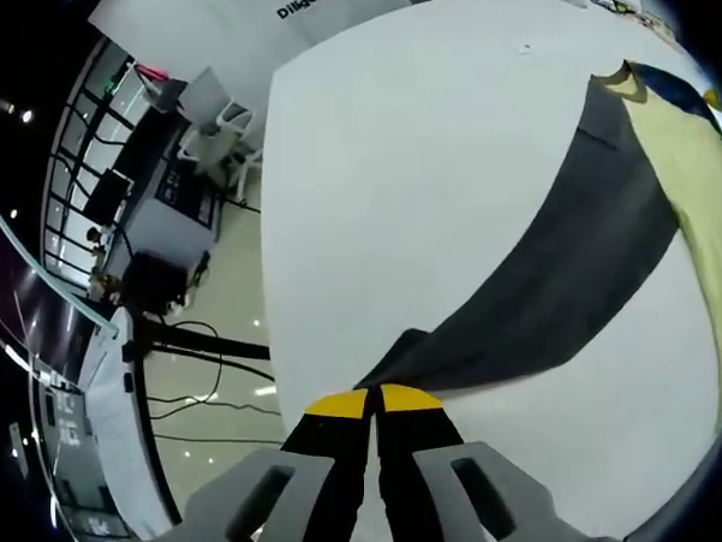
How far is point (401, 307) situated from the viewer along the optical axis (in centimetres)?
18.7

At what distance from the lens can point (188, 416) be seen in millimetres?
1310

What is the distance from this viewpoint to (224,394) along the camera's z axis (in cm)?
121.6

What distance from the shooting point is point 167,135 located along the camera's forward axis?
1.605m

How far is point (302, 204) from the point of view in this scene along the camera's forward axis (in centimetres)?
27.6

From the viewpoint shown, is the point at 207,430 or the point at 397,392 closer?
the point at 397,392

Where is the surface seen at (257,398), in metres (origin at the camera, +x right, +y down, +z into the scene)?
(-0.530, 0.652, 1.115)

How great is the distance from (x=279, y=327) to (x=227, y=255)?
1631mm

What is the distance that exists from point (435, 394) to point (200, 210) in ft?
6.478

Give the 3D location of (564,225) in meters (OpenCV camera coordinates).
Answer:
(0.147, -0.033, 0.139)

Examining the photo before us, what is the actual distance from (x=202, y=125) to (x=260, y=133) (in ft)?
1.589

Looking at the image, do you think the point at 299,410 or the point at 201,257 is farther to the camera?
the point at 201,257

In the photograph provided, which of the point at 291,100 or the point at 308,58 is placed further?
the point at 308,58

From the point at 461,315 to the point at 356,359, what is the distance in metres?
0.088

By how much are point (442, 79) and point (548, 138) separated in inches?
6.74

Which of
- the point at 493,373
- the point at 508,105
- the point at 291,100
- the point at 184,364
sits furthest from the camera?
the point at 184,364

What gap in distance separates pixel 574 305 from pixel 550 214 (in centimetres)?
7.0

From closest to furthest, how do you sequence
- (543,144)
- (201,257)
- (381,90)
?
(543,144) < (381,90) < (201,257)

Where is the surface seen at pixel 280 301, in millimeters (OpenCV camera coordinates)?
(-79, 29, 242)

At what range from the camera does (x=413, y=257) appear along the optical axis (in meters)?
0.196

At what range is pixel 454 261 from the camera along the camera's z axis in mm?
180

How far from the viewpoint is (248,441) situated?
1.037m

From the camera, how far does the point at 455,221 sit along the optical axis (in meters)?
0.190
